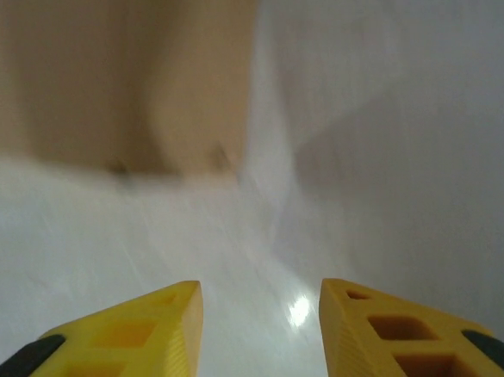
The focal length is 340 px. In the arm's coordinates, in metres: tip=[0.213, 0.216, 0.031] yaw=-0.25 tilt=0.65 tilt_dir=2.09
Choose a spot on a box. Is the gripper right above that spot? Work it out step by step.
Box: pixel (121, 67)
Going straight down, the gripper lands at: (290, 277)
Gap right in the image ≈ -0.079 m
Gap up in the image ≈ 0.081 m
Image right, in the arm's axes = (cos(yaw), sin(yaw)) = (cos(-0.25), sin(-0.25)) = (0.969, -0.247)
Image up, in the arm's axes = (-sin(yaw), cos(yaw)) = (0.247, 0.969)
Move = gap right × image right + gap up × image up = -0.079 × (0.969, -0.247) + 0.081 × (0.247, 0.969) = (-0.057, 0.098) m
Target = tip + move = (0.213, 0.216) + (-0.057, 0.098) = (0.156, 0.314) m
Distance to move = √((-0.057)² + 0.098²) = 0.113 m
Lined up (within 0.02 m)? 0.113 ≥ 0.02, so no
